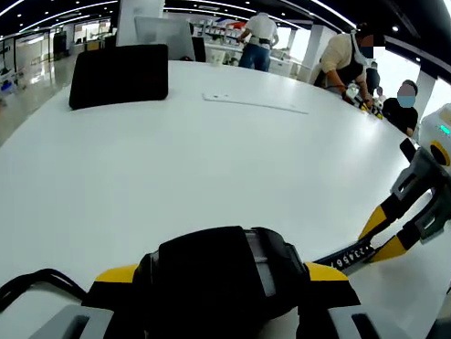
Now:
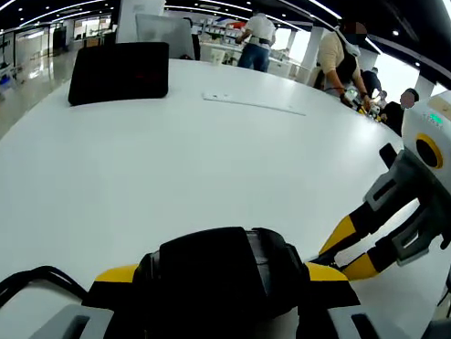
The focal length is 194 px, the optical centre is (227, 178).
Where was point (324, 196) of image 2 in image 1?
[327, 195]
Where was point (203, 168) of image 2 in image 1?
[204, 168]
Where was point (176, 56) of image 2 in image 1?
[176, 57]
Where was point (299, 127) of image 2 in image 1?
[301, 125]
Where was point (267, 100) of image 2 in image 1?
[269, 100]
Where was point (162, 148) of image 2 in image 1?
[163, 149]
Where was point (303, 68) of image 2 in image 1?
[304, 67]
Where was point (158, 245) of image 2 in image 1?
[158, 245]
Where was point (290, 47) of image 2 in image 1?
[291, 46]
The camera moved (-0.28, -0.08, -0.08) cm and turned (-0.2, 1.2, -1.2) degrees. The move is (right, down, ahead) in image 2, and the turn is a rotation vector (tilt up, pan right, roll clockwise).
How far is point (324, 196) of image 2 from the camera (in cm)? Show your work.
Match in image 1: (327, 195)
Lens distortion: too large to triangulate
Estimated depth ≈ 24.1 cm
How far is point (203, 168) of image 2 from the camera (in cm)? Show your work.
Match in image 1: (204, 168)
Lens distortion: small
Corrected for the turn = (204, 168) rotated by (0.2, -1.2, 1.2) degrees = (200, 167)
Disparity in x = 200 - 203 = -3 px, too small to triangulate
Estimated depth ≈ 22.9 cm
